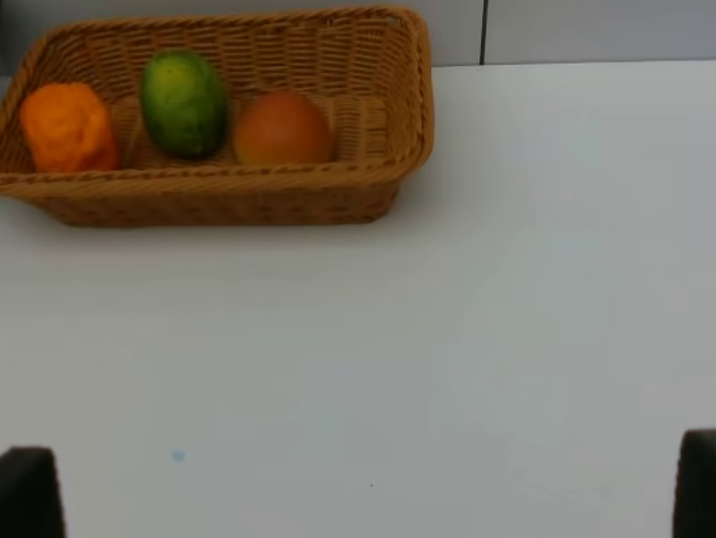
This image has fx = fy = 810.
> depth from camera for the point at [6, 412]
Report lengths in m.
The camera is 0.459 m from the point at [6, 412].
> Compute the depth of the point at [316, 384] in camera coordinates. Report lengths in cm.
It's 46.0 cm away.
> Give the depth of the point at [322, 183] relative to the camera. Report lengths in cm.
About 48.6 cm from the camera.
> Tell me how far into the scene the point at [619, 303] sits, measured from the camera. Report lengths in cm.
The camera is 48.8 cm from the point at [619, 303].
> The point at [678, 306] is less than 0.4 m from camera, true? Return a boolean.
False
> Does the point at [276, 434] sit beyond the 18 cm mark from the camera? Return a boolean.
True
